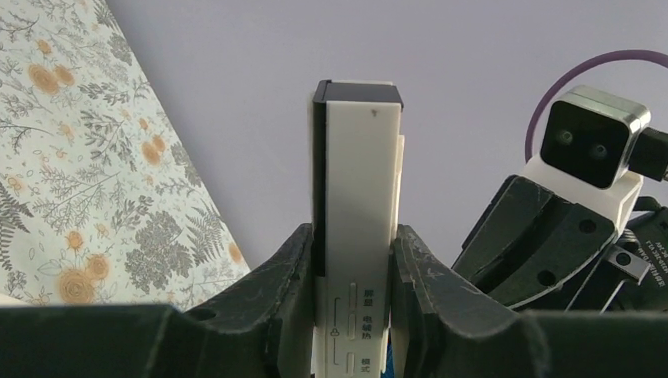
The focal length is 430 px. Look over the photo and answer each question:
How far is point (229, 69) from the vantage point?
79.1cm

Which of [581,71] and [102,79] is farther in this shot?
[581,71]

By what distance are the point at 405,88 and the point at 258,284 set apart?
2.347 feet

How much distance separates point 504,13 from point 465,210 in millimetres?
358

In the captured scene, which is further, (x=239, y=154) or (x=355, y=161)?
(x=239, y=154)

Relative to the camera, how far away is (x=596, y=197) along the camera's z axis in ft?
0.69

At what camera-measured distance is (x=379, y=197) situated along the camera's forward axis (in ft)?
0.37

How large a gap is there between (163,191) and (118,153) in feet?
0.30

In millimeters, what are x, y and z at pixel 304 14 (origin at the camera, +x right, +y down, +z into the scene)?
(-51, -307, 753)

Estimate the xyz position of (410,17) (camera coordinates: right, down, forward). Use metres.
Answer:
(0.134, -0.299, 0.733)

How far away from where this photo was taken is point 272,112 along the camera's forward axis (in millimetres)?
801

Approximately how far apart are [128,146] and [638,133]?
2.102 ft

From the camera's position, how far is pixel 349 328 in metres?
0.13

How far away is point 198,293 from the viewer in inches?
26.16

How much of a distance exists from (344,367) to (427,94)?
2.247 feet

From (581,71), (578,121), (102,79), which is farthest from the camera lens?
(581,71)

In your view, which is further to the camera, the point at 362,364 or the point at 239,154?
the point at 239,154

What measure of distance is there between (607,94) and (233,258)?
705 mm

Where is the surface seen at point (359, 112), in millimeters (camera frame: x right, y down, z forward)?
(6, -18, 103)

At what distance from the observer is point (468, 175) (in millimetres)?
788

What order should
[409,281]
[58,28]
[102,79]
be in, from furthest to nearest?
[102,79] → [58,28] → [409,281]

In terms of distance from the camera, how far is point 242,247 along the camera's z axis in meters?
0.87

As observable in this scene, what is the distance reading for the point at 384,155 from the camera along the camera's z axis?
0.353 ft
